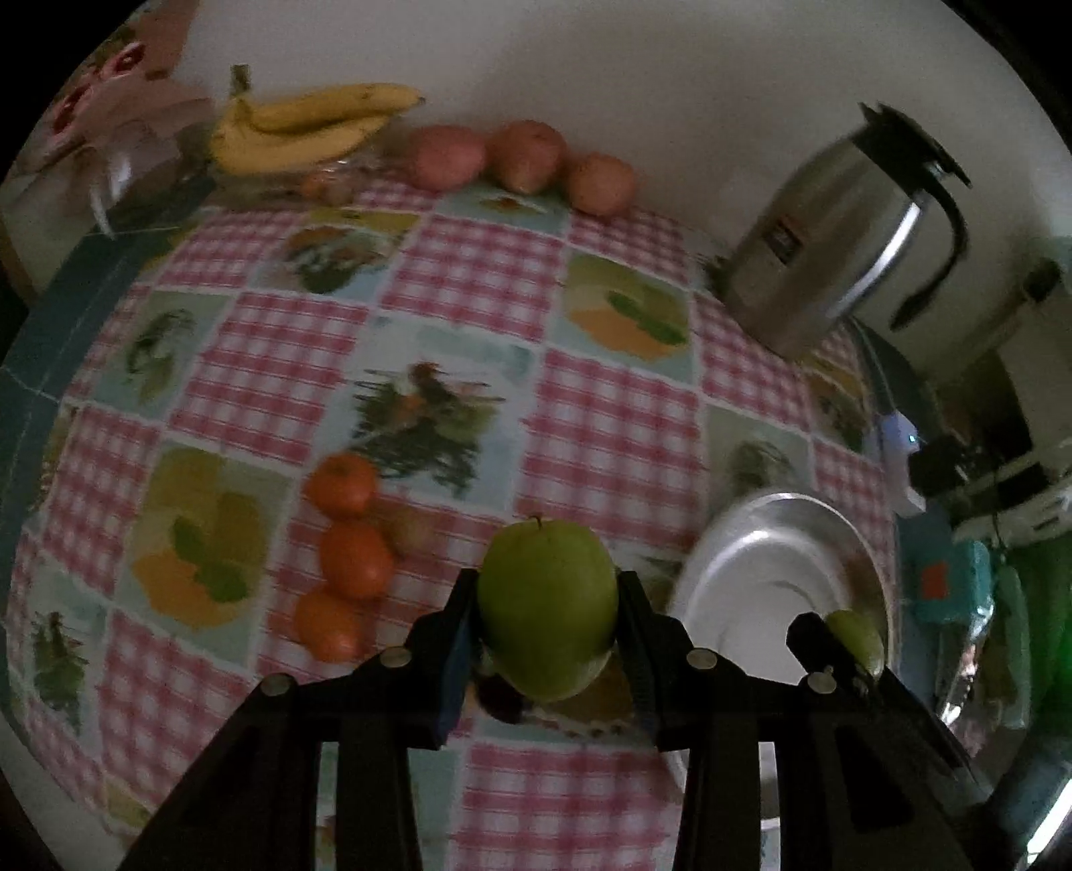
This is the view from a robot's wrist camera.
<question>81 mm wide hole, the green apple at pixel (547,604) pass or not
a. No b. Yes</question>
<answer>b</answer>
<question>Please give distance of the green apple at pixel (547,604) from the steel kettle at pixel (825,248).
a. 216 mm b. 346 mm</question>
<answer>b</answer>
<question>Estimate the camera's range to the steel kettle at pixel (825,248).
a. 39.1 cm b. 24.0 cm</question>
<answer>b</answer>
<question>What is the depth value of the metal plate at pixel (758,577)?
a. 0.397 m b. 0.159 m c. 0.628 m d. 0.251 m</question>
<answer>d</answer>
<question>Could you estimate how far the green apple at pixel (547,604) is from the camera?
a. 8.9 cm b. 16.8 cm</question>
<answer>a</answer>
